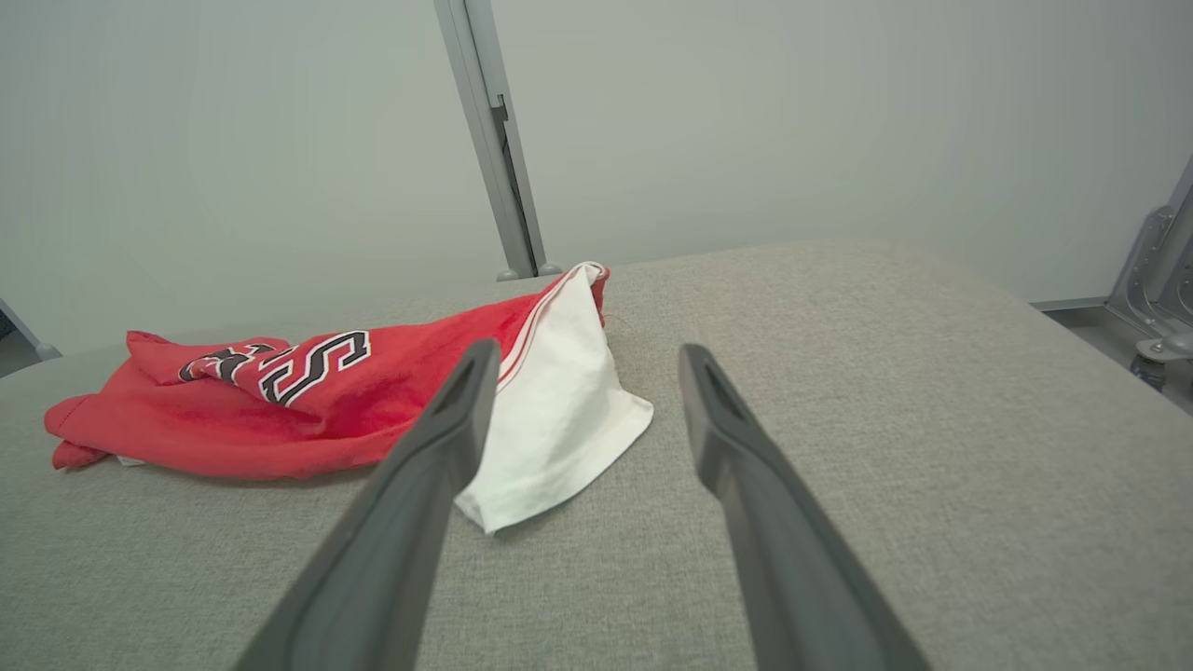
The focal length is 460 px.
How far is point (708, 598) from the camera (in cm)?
17.9
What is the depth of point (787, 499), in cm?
7.1
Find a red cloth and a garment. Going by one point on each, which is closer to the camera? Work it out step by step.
Red cloth: pixel (312, 413), depth ~ 24.4 cm
Garment: pixel (258, 408), depth ~ 27.0 cm
Comparison: 24.4 < 27.0
Answer: red cloth
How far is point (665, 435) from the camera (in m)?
0.246
